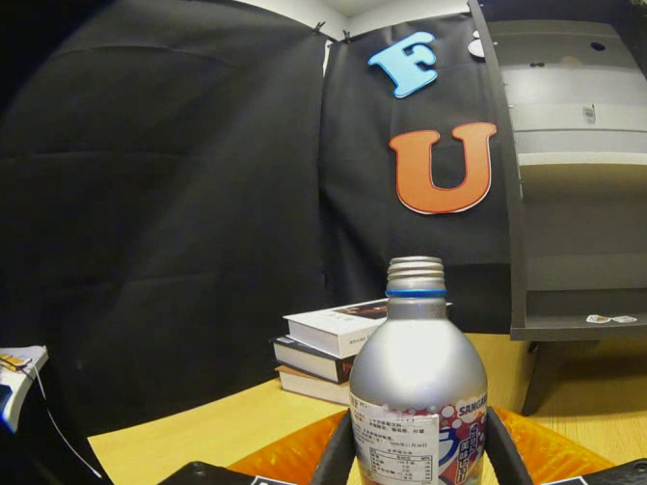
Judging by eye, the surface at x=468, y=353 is 9.8 cm from the camera.
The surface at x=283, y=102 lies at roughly 90.0 cm from the camera.
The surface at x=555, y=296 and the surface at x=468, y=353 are 40.5 cm apart.
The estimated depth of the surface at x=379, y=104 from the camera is 91.4 cm.
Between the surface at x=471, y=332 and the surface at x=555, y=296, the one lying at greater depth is the surface at x=471, y=332.
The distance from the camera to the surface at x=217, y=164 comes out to 80.0 cm.
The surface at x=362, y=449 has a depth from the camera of 9.7 cm.
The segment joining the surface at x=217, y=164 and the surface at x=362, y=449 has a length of 84.0 cm.
